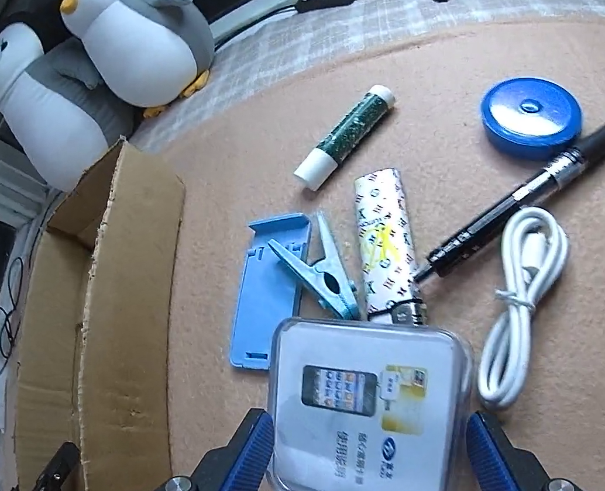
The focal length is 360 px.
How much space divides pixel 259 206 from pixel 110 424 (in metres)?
0.146

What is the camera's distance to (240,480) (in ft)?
0.258

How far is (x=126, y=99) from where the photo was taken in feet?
1.196

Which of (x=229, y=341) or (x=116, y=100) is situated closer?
(x=229, y=341)

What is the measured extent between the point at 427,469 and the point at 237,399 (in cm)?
10.7

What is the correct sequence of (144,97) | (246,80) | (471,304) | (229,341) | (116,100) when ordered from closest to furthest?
1. (471,304)
2. (229,341)
3. (246,80)
4. (144,97)
5. (116,100)

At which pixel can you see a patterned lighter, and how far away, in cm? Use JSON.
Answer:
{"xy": [387, 242], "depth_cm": 14.8}

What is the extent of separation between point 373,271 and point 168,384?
144 mm

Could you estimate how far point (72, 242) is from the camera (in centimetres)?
32.0

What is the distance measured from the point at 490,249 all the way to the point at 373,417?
8.2 cm

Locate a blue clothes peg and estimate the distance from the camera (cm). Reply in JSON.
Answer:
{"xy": [322, 279], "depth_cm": 15.3}

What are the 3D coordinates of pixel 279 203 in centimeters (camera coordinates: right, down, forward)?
(-1.3, -2.4, 20.7)

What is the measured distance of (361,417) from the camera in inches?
4.08

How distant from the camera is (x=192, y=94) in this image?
0.368m

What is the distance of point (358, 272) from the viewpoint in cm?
16.0

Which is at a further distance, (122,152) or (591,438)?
(122,152)

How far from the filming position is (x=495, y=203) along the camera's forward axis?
127 mm

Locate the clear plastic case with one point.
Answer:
(367, 424)

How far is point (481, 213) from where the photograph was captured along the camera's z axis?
0.142m

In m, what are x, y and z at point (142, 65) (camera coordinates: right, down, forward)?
(-0.173, -0.195, 0.320)
